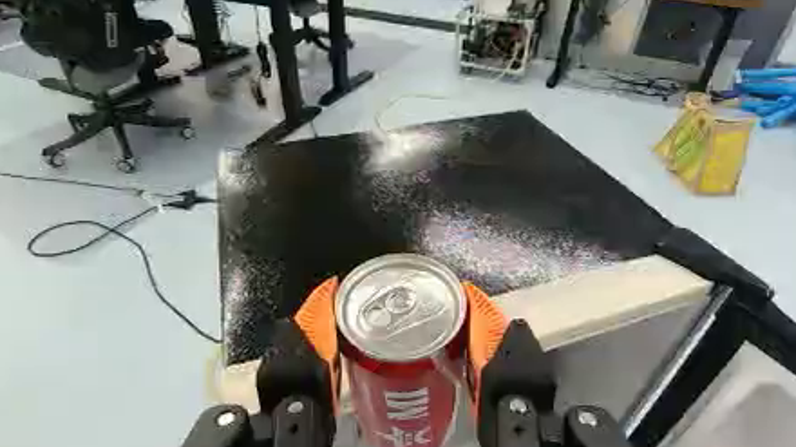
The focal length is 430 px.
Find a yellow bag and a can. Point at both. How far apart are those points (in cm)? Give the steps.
Yellow bag: at (702, 149), depth: about 194.4 cm
Can: at (400, 304), depth: about 18.7 cm
Gap in the image plane: about 140.8 cm
Depth gap = 194.4 - 18.7 = 175.7 cm
Total distance = sqrt(gap in the image plane^2 + depth gap^2) = sqrt(140.8^2 + 175.7^2) = 225.2 cm
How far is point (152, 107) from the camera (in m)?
2.455
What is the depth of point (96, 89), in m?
1.959
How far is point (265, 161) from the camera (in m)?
0.551
